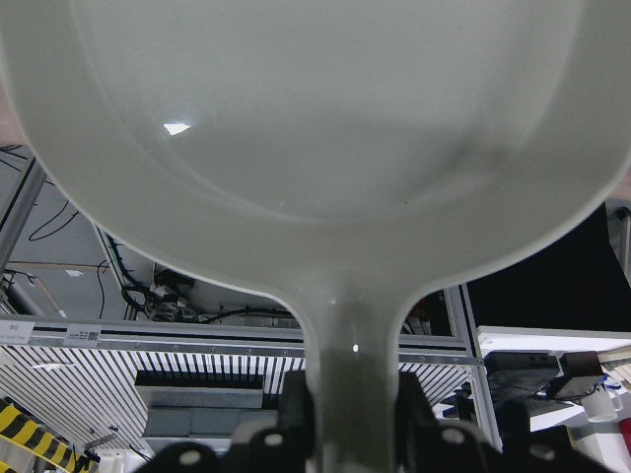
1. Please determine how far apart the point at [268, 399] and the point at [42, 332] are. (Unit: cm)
56.7
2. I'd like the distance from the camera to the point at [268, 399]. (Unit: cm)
122.1
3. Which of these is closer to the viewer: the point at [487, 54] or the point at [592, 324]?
point at [487, 54]
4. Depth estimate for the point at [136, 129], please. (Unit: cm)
19.5
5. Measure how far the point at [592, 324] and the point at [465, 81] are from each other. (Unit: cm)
118.8
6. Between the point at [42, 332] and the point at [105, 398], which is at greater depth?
point at [105, 398]
